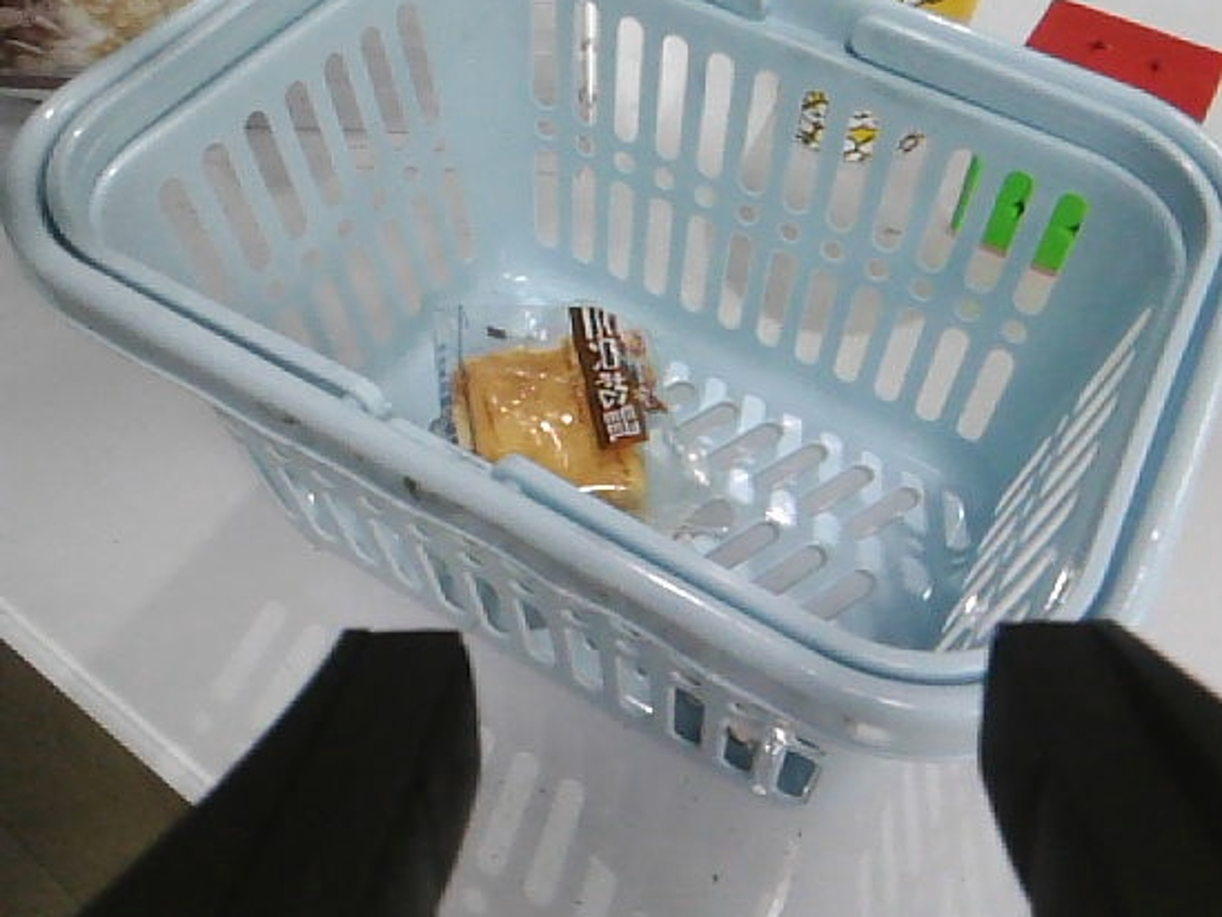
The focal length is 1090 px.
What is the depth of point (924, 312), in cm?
42.1
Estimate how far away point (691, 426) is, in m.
0.477
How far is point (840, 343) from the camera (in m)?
0.454
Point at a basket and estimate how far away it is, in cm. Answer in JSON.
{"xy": [938, 270], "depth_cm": 40.5}
